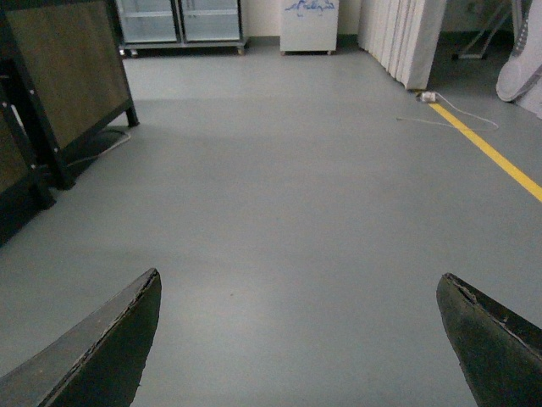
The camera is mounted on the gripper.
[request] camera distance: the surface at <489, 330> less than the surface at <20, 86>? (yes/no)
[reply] Yes
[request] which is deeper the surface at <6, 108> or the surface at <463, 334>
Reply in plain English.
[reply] Looking at the surface at <6, 108> and the surface at <463, 334>, the one further back is the surface at <6, 108>.
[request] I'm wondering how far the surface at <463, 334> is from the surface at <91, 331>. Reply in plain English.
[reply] The surface at <91, 331> and the surface at <463, 334> sit about 9.0 centimeters from each other.
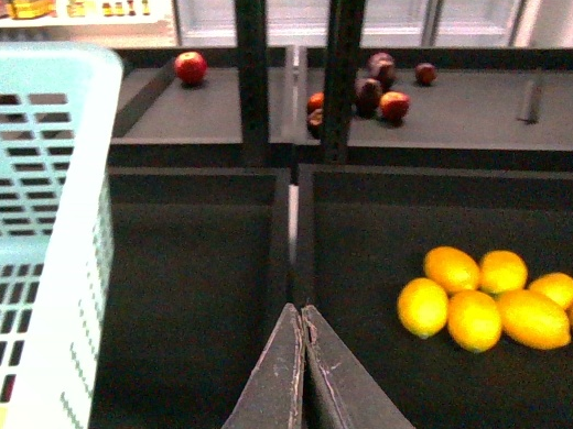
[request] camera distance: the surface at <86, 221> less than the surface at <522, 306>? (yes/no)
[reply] Yes
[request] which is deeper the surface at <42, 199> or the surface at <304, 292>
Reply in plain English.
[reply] Looking at the surface at <42, 199> and the surface at <304, 292>, the one further back is the surface at <304, 292>.
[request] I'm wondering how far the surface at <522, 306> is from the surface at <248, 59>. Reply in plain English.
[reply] The surface at <248, 59> and the surface at <522, 306> sit about 56.1 centimeters from each other.
